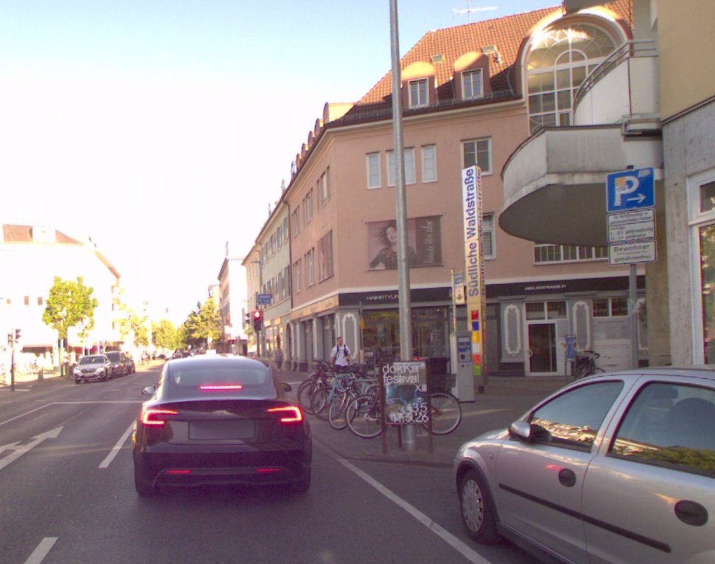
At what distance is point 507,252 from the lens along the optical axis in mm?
27775

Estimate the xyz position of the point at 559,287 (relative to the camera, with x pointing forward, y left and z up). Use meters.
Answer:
(27.36, -7.40, -0.33)

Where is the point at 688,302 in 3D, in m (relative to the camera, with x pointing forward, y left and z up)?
(9.76, -4.17, -0.35)

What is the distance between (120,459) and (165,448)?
3.04 m

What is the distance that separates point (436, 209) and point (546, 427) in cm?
2424

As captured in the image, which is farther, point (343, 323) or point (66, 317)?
point (66, 317)

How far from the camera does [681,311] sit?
32.3 feet

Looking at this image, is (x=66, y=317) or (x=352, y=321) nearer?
(x=352, y=321)

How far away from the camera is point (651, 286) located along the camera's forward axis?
1262 centimetres

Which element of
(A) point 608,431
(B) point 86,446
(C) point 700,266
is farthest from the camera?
(C) point 700,266

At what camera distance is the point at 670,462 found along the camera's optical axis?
327 cm

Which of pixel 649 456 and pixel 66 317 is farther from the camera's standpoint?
pixel 66 317

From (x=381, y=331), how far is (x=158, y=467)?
27.1 m

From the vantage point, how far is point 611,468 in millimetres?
3534

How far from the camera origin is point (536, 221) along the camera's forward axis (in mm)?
13154

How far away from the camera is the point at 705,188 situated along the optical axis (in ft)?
32.3

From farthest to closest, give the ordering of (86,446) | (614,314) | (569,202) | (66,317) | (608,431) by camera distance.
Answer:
(66,317)
(614,314)
(569,202)
(86,446)
(608,431)

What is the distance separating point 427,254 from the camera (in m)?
28.0

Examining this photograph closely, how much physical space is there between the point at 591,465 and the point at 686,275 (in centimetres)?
688

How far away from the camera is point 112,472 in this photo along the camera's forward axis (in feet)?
22.8

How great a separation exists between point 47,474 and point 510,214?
8.92 meters

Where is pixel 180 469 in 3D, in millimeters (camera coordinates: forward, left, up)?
(5421, 1638, -1719)

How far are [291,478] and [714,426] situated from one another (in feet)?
11.8
